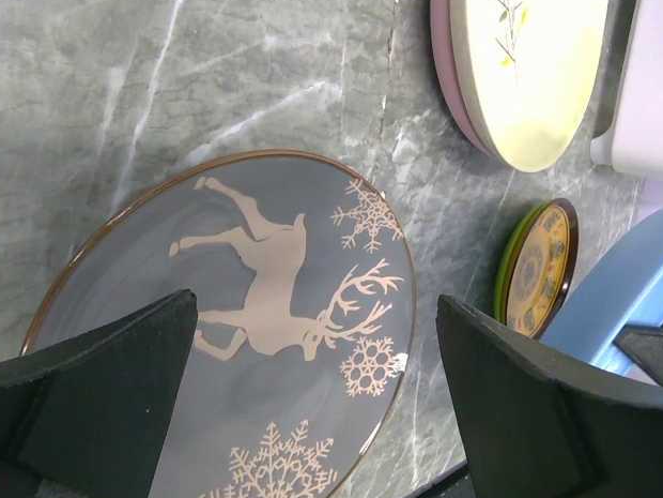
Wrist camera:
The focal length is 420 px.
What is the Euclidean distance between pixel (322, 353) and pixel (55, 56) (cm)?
18.6 cm

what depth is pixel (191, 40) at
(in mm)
173 mm

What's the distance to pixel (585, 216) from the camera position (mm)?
503 mm

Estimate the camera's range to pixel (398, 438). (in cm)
33.3 cm

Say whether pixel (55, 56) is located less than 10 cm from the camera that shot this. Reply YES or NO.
NO

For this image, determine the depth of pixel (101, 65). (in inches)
6.1 in

